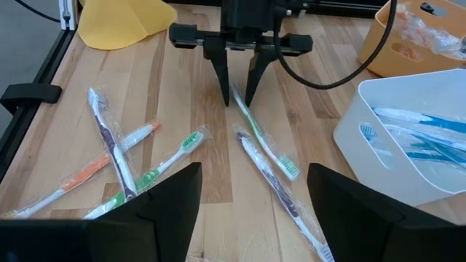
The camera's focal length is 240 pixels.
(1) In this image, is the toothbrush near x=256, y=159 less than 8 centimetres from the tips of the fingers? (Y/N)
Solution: N.
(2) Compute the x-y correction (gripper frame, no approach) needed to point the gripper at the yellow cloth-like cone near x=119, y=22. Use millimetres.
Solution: Left: 189 millimetres; up: 87 millimetres.
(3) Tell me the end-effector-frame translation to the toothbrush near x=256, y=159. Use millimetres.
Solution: Right: 17 millimetres; down: 73 millimetres; forward: 156 millimetres.
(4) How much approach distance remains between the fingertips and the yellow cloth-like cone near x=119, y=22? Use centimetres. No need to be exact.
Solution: Approx. 31 centimetres.
